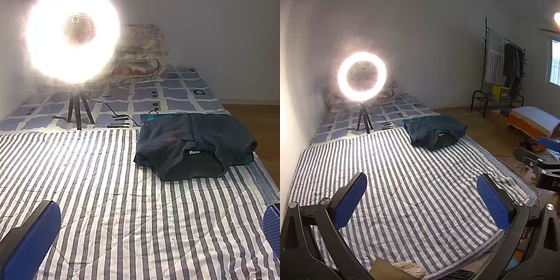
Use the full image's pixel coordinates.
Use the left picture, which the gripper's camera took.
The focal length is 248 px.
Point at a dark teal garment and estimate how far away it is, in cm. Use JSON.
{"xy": [194, 145], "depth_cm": 62.5}
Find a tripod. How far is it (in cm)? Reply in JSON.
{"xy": [74, 33], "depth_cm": 80.3}
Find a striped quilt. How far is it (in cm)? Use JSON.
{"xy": [118, 212], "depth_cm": 49.8}
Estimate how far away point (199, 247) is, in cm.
40.8
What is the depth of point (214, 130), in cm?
68.7
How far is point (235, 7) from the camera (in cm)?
167.8
